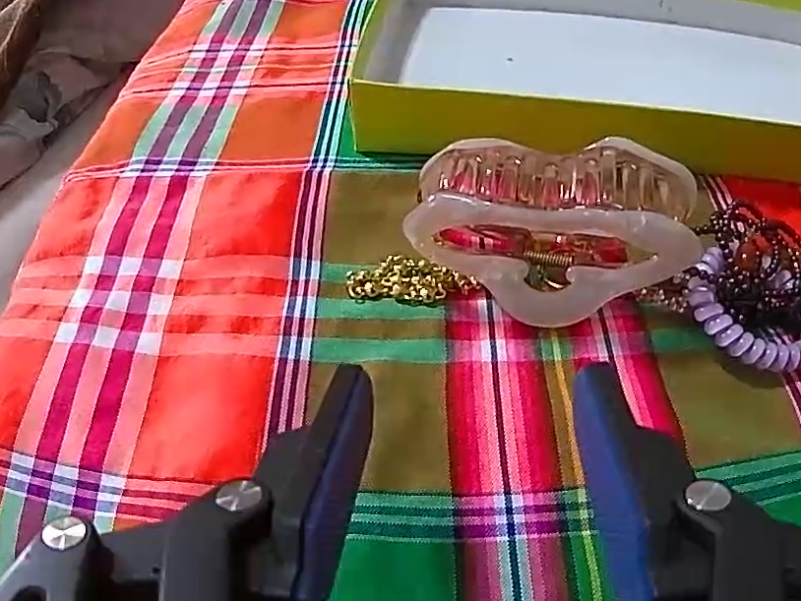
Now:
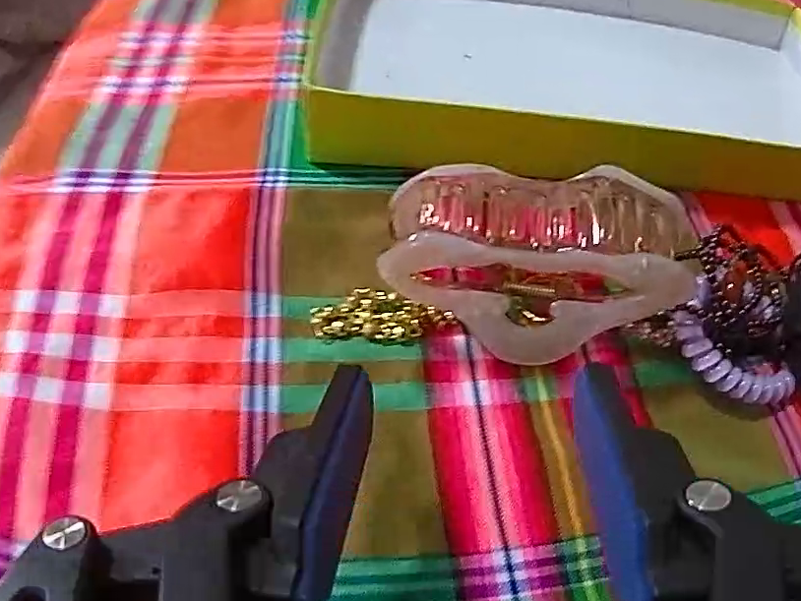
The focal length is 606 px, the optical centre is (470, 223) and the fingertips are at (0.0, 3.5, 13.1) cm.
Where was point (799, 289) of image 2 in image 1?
out of view
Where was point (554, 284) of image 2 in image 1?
[573, 254]
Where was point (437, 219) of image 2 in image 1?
[453, 184]
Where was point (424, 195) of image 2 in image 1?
[445, 165]
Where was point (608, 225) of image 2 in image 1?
[612, 189]
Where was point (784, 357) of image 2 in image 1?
out of view
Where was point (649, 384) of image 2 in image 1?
[665, 350]
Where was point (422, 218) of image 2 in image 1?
[441, 183]
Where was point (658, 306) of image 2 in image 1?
[670, 271]
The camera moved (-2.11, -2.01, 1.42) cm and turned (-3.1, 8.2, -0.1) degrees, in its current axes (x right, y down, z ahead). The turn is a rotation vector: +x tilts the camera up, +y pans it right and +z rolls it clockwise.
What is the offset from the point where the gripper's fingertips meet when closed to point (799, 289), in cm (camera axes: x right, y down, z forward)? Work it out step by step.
Same point in image 1: out of view, so can't triangulate
Estimated depth ≈ 18.1 cm
Right of the camera ≈ 11.0 cm
Down from the camera ≈ 2.2 cm
Offset = (right, down, depth) − fingertips = (11.0, 2.2, 18.1) − (0.0, 3.5, 13.1) = (11.0, -1.3, 5.0) cm
Between the fingers? no
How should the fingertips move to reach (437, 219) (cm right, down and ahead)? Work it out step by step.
Same point in image 1: (453, 184)
Lens distortion: small
Without the rotation = (453, 184) rotated by (3.1, -8.2, 0.1) degrees = (365, 150)
Disparity in x = 365 − 437 = -72 px
Pixels from centre = 365 − 470 = -105 px
Depth = (focal length × move right − pixels from centre × move ahead) / disparity = (606 × (-2.11) − (-105) × 1.42) / (-72) = (-1278.66 − (-149.1)) / (-72) = -1129.56 / (-72) = 15.7 cm
Right of the camera = (x − centre x) × depth / focal length = (437 − 470) × 15.7 / 606 = -0.9 cm
Down from the camera = (y − centre y) × depth / focal length = (219 − 223) × 15.7 / 606 = -0.1 cm
Offset = (right, down, depth) − fingertips = (-0.9, -0.1, 15.7) − (0.0, 3.5, 13.1) = (-0.9, -3.6, 2.6) cm
Between the fingers? no
